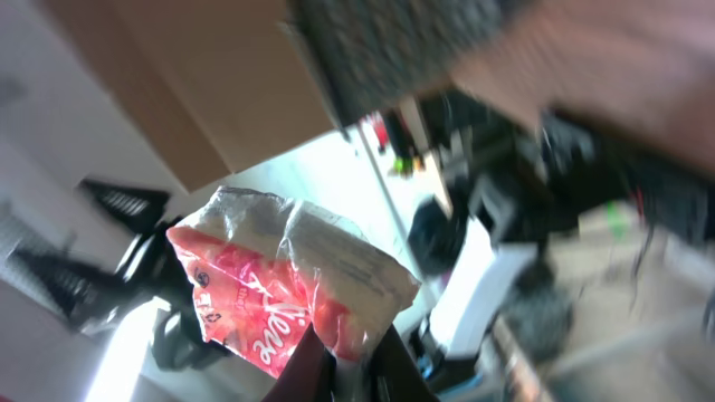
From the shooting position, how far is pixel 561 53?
0.424 meters

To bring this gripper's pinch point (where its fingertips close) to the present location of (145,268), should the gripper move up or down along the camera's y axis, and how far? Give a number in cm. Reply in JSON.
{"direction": "down", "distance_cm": 2.5}

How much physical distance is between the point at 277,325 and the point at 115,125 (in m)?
2.629

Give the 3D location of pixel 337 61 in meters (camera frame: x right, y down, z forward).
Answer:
(-0.019, -0.159, 0.417)

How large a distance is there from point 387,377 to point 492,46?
24.86 inches

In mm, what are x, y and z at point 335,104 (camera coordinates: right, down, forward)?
(-22, -115, 436)

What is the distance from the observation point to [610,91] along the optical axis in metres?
0.375

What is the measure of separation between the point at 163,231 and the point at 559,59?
488 mm

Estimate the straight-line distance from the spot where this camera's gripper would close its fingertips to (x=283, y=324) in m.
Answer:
0.023

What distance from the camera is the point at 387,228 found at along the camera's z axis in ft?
10.954

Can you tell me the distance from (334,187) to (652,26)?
2.863 m

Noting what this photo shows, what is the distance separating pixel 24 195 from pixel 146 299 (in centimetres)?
248.1

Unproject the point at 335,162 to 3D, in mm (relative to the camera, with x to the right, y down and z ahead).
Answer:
(-153, -311, 3028)

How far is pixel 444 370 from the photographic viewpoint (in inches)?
18.54

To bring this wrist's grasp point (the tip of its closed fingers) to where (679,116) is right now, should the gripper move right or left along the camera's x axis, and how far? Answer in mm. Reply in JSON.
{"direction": "right", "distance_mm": 281}

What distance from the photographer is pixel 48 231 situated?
2092 millimetres

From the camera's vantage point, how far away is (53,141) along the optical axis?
221.1 centimetres

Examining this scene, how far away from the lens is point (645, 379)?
1493 millimetres

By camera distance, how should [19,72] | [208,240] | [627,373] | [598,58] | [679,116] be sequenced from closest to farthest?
[208,240]
[679,116]
[598,58]
[627,373]
[19,72]

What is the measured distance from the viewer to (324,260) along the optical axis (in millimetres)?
90

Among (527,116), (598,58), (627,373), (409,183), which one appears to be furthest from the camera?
(409,183)

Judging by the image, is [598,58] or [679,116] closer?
[679,116]

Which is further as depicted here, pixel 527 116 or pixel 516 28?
pixel 527 116

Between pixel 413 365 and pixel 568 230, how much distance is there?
1.114 ft

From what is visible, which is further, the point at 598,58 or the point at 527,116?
the point at 527,116

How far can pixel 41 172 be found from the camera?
87.96 inches

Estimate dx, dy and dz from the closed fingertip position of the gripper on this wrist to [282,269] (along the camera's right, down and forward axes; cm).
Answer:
(-1.8, -1.7, -0.1)
